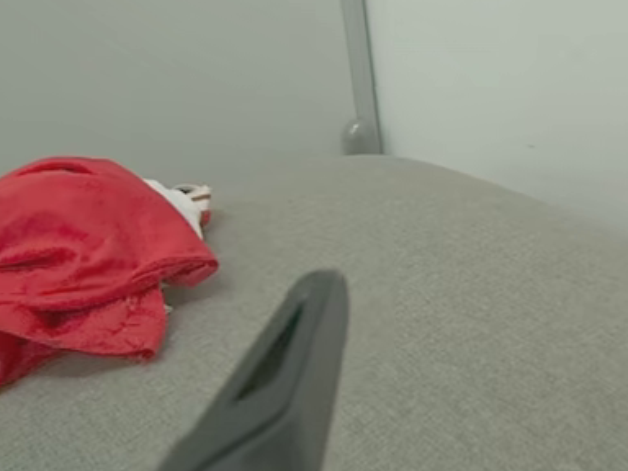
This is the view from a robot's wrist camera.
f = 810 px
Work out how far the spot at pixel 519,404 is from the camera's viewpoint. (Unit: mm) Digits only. 354
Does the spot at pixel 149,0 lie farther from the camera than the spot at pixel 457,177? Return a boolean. True
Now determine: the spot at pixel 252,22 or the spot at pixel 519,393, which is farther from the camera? spot at pixel 252,22
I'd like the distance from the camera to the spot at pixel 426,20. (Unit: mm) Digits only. 894
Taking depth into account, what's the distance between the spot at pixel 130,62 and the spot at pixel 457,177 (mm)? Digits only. 395
